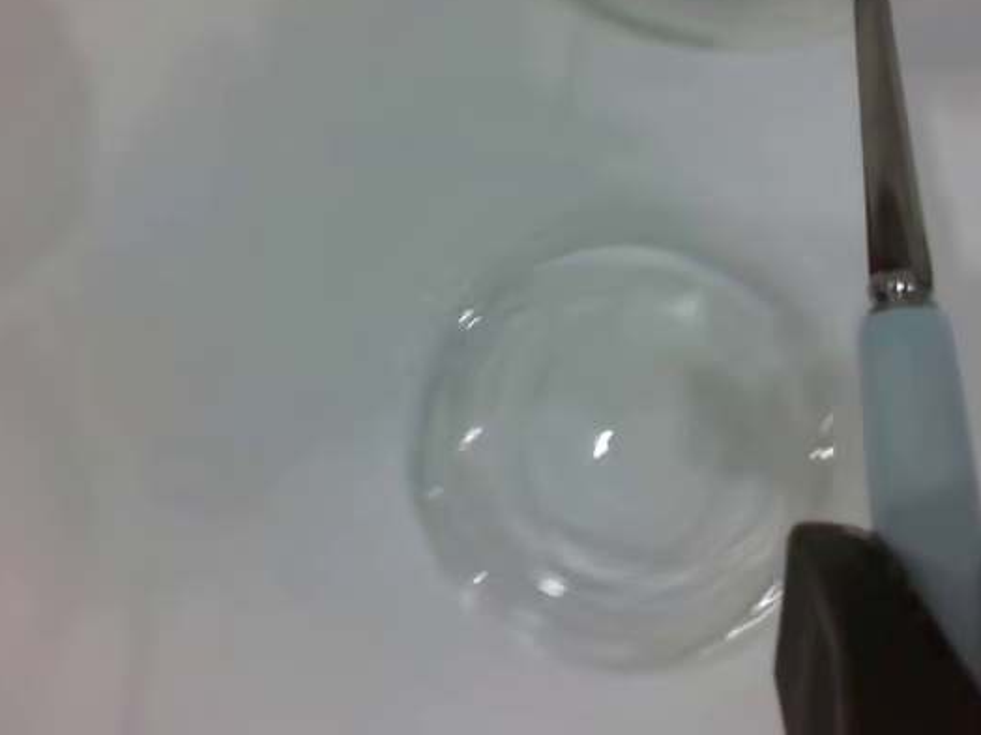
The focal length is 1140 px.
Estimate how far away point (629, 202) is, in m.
0.235
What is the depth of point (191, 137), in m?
0.261
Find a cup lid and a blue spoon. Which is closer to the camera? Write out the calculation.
Cup lid: at (626, 457), depth ≈ 24.3 cm
Blue spoon: at (922, 436), depth ≈ 9.8 cm
Compare the depths: 9.8 < 24.3
Closer: blue spoon
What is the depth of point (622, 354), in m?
0.240
